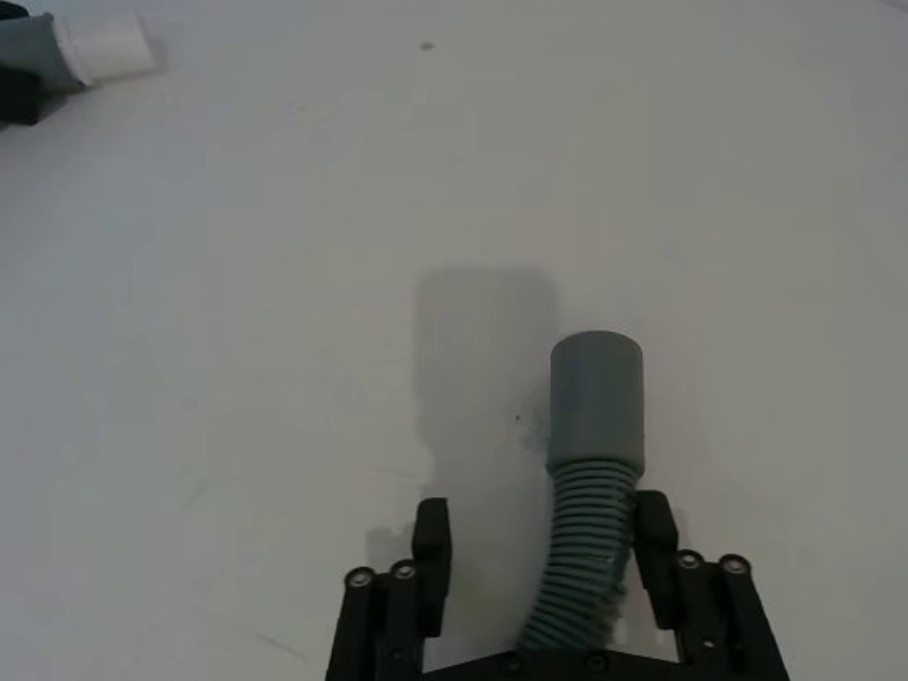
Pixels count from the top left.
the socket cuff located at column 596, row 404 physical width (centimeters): 2.4
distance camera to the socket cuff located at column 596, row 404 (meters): 0.168
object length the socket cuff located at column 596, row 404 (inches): 1.4
